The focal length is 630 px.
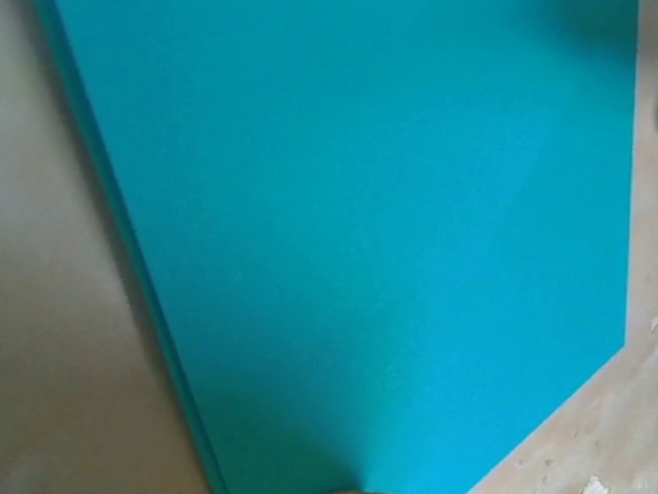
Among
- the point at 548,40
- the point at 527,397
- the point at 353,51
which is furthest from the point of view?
the point at 527,397

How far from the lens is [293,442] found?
0.080 m

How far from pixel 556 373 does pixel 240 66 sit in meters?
0.089

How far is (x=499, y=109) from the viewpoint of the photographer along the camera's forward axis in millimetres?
91

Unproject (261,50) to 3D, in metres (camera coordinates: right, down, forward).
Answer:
(-0.007, -0.020, 0.065)

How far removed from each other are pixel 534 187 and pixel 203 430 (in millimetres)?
64

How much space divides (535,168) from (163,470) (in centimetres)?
7.1

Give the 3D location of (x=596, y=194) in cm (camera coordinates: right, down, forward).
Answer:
(4.9, -1.0, 11.4)

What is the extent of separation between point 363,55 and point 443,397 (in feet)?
0.179

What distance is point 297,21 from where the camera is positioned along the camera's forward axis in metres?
0.067

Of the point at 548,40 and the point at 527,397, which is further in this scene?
the point at 527,397

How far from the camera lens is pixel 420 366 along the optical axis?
94 mm

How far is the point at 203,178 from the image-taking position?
6.4cm

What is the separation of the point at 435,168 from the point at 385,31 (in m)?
0.020

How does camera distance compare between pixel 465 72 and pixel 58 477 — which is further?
pixel 465 72

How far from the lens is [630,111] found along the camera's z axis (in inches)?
4.53

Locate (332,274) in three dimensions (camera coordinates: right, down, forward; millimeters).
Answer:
(1, 3, 78)

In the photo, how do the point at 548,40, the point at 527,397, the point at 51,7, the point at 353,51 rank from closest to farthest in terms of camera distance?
the point at 51,7 < the point at 353,51 < the point at 548,40 < the point at 527,397

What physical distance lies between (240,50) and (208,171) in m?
0.012

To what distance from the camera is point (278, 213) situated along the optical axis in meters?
0.071

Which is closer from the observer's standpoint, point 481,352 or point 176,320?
point 176,320

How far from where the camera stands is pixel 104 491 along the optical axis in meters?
0.065

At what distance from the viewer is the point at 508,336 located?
0.107 metres
